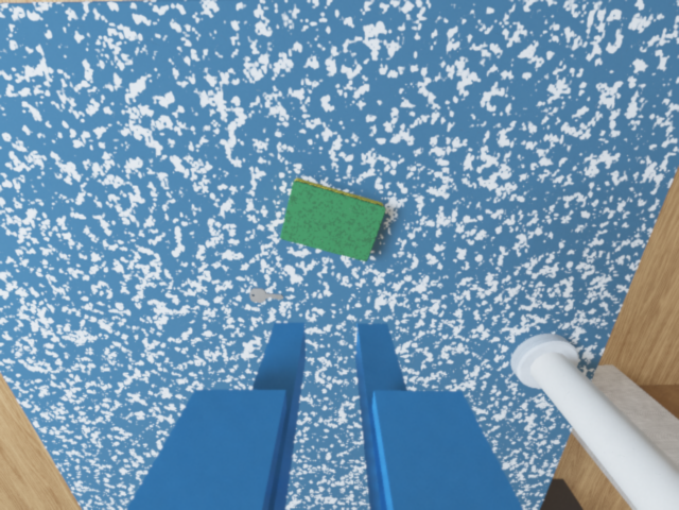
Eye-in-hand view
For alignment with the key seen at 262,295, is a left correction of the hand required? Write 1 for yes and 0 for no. 1
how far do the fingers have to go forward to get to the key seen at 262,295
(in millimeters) approximately 269 millimeters
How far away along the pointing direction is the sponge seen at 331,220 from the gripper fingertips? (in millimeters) approximately 242 millimeters
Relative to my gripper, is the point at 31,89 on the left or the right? left
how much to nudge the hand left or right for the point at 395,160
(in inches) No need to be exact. right: 3 inches
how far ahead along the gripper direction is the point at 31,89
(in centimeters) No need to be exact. approximately 26 centimeters
